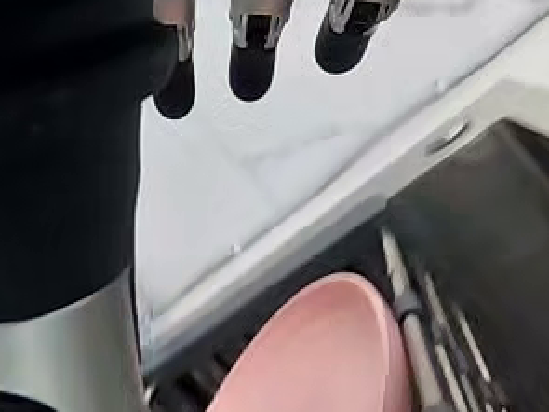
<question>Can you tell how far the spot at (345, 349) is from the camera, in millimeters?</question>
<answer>276</answer>
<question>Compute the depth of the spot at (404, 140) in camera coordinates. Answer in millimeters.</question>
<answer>515</answer>
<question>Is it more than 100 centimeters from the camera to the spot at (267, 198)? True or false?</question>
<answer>False</answer>
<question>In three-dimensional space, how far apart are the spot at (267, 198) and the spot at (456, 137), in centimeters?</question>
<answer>17.5</answer>
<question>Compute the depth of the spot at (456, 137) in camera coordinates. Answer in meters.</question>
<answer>0.420</answer>
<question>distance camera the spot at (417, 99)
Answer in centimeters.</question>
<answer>52.1</answer>
